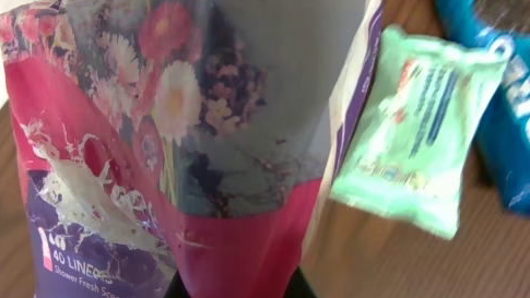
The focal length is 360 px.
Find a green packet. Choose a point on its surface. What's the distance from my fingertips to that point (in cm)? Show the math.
Where the fingertips would meet: at (228, 266), depth ~ 9.5 cm
Green packet: at (437, 78), depth ~ 23.4 cm
Forward = object depth - fingertip depth = 23.4 - 9.5 = 13.9 cm
Right of the fingertips ~ 13.8 cm
Down from the fingertips ~ -7.3 cm
Straight-line distance = sqrt(forward**2 + right**2 + down**2) = sqrt(13.9**2 + 13.8**2 + (-7.3)**2) = 20.9 cm
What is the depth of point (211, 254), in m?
0.065
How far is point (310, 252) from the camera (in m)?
0.259
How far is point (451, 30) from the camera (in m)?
0.254
